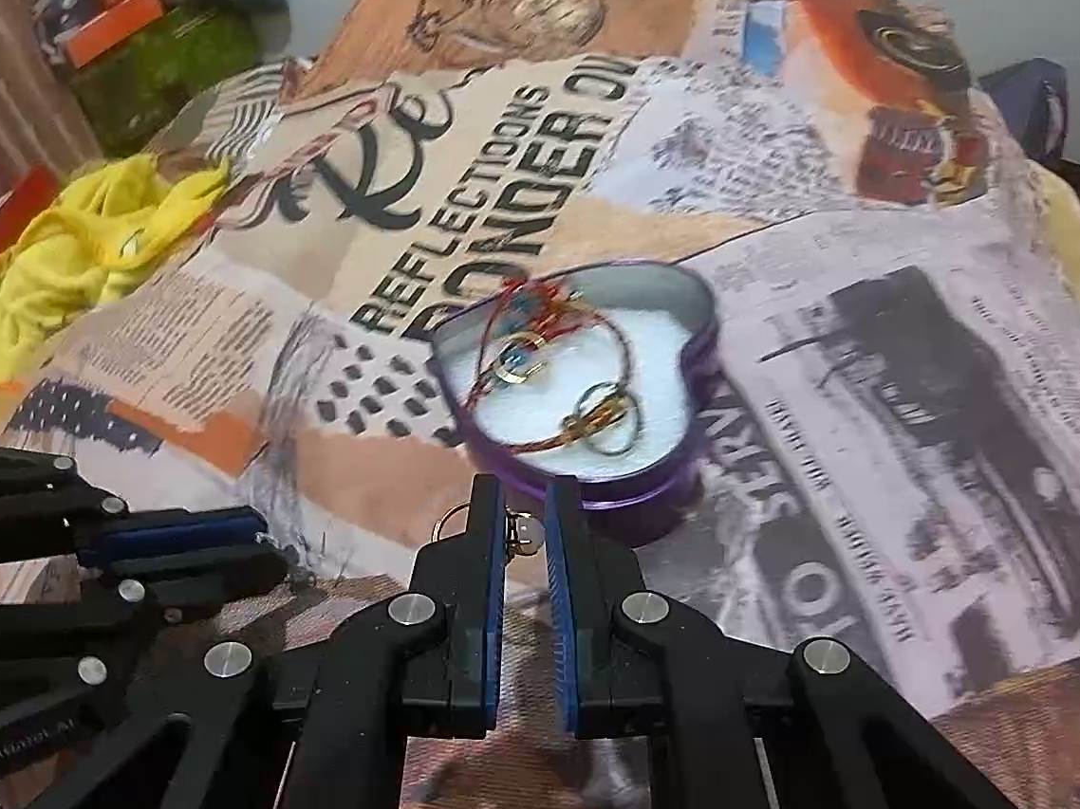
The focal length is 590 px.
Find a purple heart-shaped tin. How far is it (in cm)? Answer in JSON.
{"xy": [666, 474], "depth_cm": 15.0}
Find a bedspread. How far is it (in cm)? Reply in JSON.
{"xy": [913, 389], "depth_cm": 18.0}
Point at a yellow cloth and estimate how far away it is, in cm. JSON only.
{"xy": [59, 256], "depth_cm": 49.2}
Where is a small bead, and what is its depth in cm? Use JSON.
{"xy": [529, 533], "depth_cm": 12.7}
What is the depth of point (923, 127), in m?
0.337
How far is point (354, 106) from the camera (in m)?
0.512
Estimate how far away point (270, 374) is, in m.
0.229
